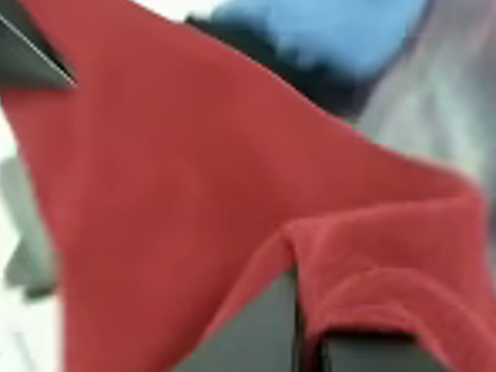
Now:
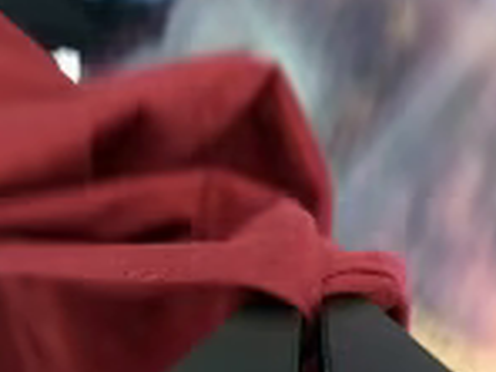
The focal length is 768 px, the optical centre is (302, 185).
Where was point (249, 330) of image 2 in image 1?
on the gripper
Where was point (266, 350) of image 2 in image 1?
on the gripper
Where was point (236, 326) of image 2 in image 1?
on the gripper
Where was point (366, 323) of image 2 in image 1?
on the gripper
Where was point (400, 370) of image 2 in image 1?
on the gripper
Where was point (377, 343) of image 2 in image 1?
on the gripper
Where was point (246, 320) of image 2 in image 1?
on the gripper
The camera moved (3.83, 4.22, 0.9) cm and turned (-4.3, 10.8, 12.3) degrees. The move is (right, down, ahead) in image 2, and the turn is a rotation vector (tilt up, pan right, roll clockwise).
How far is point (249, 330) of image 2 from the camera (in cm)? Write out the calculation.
In image 1: it moves with the camera, so can't triangulate
Depth ≈ 15.5 cm
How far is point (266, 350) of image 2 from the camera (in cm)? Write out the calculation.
In image 1: it moves with the camera, so can't triangulate
Depth ≈ 14.6 cm
